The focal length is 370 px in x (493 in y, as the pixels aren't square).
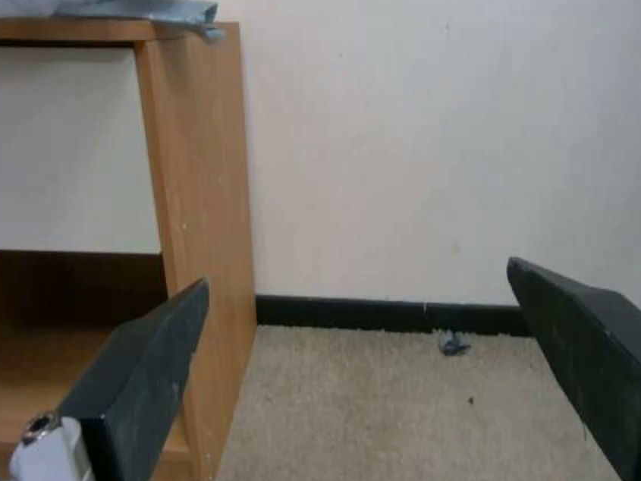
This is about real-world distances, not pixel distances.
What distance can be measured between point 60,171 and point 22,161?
0.04 m

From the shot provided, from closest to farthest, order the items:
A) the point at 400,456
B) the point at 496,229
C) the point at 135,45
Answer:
the point at 135,45 < the point at 400,456 < the point at 496,229

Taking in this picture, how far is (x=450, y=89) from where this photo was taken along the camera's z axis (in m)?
0.62

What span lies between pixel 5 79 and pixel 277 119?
0.39 meters

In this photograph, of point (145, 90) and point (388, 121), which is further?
point (388, 121)

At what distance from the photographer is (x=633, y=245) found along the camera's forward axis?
2.235 ft

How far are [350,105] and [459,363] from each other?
1.374 feet

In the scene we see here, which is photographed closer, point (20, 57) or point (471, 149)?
point (20, 57)

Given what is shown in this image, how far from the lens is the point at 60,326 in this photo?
2.225 feet

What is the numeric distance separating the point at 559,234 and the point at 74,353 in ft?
2.92

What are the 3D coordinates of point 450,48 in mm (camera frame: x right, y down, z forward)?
(217, -240, 602)

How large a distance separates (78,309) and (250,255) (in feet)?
1.13

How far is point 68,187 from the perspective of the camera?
36.8cm

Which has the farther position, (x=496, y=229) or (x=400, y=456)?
(x=496, y=229)

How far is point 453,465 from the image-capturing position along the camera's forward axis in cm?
54.0

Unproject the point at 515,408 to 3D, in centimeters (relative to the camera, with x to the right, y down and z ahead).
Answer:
(33.7, 21.7, 61.9)

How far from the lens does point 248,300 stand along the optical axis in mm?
705

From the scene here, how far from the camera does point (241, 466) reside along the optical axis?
54.2cm

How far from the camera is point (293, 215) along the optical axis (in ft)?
2.32

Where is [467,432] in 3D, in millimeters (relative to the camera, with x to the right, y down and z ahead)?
(238, 233, 582)

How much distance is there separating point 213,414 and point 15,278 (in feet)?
1.42

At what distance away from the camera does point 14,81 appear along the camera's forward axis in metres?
0.34

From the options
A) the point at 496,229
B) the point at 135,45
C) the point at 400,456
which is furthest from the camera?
the point at 496,229
